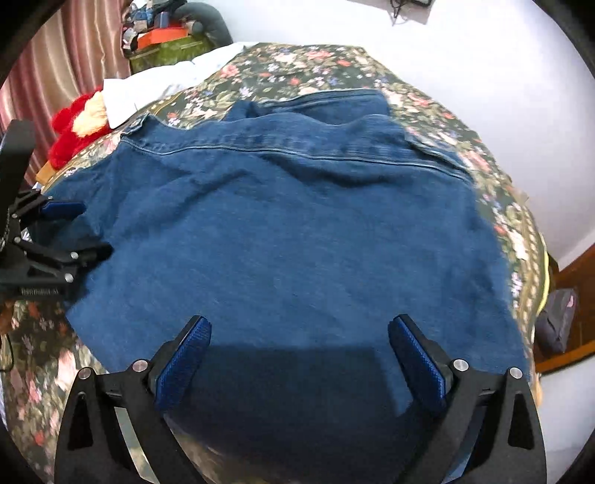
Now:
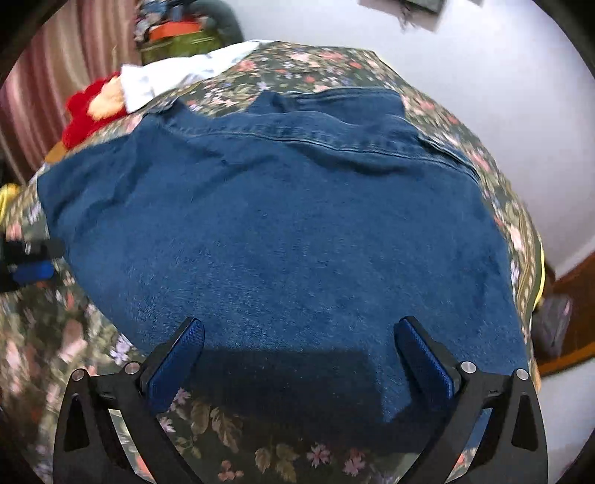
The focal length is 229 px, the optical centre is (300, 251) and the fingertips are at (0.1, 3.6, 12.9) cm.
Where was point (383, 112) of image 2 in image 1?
[367, 115]
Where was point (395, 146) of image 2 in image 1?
[380, 152]
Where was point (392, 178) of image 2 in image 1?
[377, 187]
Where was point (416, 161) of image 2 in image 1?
[402, 168]
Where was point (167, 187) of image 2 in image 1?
[145, 211]
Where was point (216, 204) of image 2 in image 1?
[193, 228]
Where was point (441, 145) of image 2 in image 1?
[433, 147]
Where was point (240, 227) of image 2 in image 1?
[219, 250]
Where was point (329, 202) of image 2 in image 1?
[308, 217]
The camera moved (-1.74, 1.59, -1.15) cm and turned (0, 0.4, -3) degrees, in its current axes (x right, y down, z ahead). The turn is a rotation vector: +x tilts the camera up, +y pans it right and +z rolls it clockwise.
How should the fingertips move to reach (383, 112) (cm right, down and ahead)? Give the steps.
In image 1: (367, 115)
Lens distortion: too large to triangulate
Depth by eye ≈ 17.5 cm
Right of the camera ≈ 7.8 cm
Down from the camera ≈ -12.9 cm
Offset = (right, down, depth) − fingertips = (7.8, -12.9, 17.5) − (0.1, 3.6, 12.9) = (7.7, -16.5, 4.6) cm
Between the fingers? no
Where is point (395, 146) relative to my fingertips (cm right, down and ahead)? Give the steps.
In image 1: (380, 152)
Lens distortion: too large to triangulate
Depth by eye ≈ 16.8 cm
Right of the camera ≈ 8.1 cm
Down from the camera ≈ -8.9 cm
Offset = (right, down, depth) − fingertips = (8.1, -8.9, 16.8) − (0.1, 3.6, 12.9) = (8.0, -12.5, 3.9) cm
Between the fingers? no
